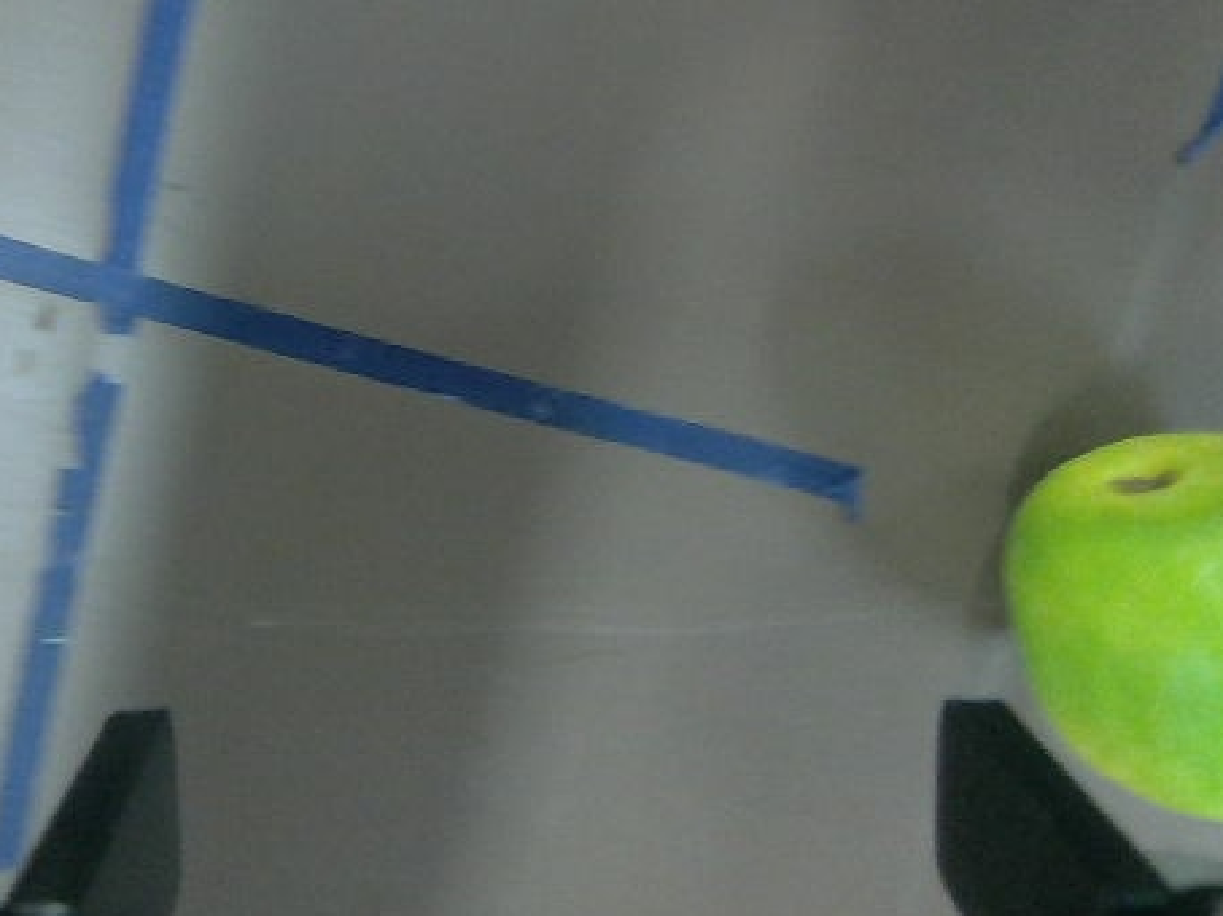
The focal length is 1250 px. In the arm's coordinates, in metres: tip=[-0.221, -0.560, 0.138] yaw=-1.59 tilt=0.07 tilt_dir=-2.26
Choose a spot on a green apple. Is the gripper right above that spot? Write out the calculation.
Green apple: pixel (1154, 561)
Spot straight below the gripper: (474, 428)
Error right in the picture ≈ 0.139 m
Error up in the picture ≈ -0.019 m
Picture right, in the arm's axes = (cos(yaw), sin(yaw)) = (cos(-1.59), sin(-1.59)) = (-0.019, -1.000)
Picture up, in the arm's axes = (-sin(yaw), cos(yaw)) = (1.000, -0.019)
Move = error right · picture right + error up · picture up = 0.139 · (-0.019, -1.000) + (-0.019) · (1.000, -0.019) = (-0.022, -0.139) m
Target = tip + move = (-0.221, -0.560) + (-0.022, -0.139) = (-0.243, -0.699) m
Distance to move = √((-0.022)² + (-0.139)²) = 0.141 m
Lined up (within 0.02 m)? 0.141 ≥ 0.02, so no
